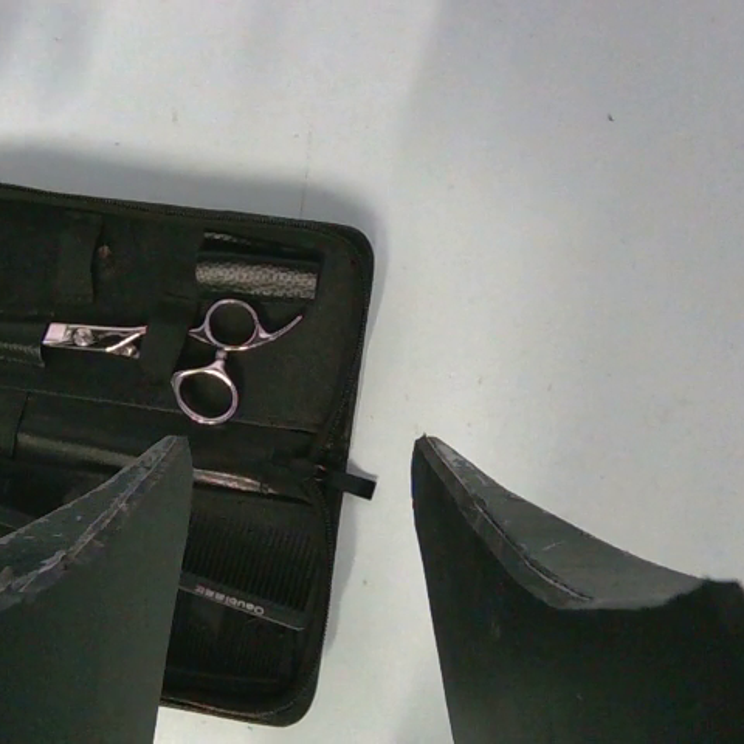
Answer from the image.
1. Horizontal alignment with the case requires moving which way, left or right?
Left
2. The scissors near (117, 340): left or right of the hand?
Left
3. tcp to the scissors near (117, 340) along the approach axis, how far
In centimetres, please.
About 11.8 cm
